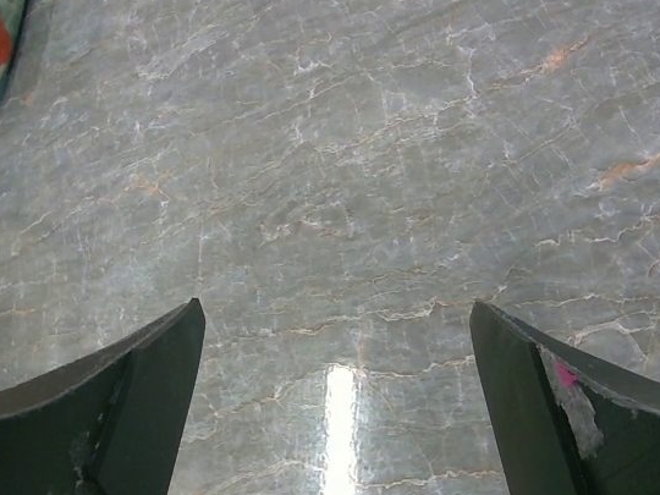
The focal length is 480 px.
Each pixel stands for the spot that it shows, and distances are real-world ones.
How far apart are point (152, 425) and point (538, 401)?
86mm

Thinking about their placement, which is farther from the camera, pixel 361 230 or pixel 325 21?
pixel 325 21

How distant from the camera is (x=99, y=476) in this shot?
0.087m

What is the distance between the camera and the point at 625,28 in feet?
1.095

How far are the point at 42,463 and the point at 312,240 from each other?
0.313m

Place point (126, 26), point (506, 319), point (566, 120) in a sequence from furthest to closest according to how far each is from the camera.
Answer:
point (126, 26)
point (566, 120)
point (506, 319)

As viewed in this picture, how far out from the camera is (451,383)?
0.313 m

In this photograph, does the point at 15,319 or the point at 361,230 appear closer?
the point at 361,230

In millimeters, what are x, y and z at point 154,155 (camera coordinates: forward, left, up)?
(471, 172, 90)

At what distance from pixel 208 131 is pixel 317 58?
0.401 ft

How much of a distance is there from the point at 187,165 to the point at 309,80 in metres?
0.139

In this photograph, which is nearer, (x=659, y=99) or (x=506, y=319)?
(x=506, y=319)

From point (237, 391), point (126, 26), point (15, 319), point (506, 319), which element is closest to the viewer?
point (506, 319)

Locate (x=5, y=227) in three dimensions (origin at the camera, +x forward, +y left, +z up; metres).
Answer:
(0.525, 0.354, 0.021)

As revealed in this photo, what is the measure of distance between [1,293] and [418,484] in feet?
1.486

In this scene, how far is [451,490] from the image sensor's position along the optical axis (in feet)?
0.969

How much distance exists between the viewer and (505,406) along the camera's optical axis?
4.68 inches

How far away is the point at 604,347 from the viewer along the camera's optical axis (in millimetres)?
285

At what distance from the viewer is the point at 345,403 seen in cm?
33.5

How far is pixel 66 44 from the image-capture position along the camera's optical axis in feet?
1.894

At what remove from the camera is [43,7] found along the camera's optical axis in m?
0.618

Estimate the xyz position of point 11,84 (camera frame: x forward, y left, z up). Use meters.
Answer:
(0.597, 0.395, 0.202)
